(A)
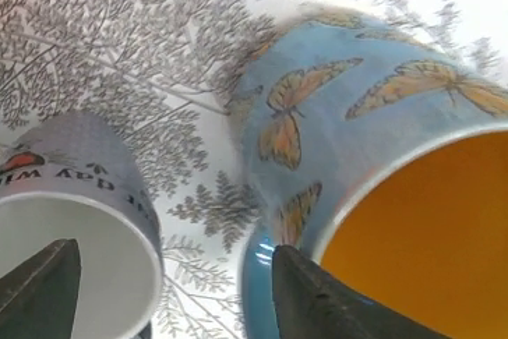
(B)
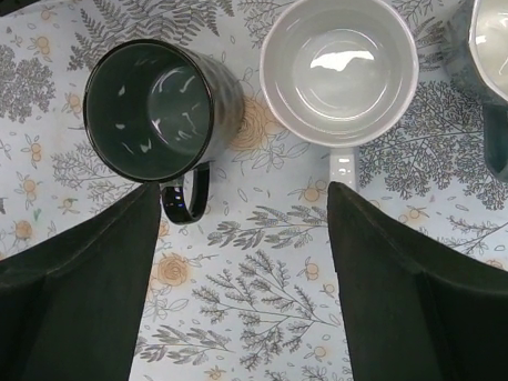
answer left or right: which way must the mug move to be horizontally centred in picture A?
Right.
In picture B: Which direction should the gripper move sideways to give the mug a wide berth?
Right.
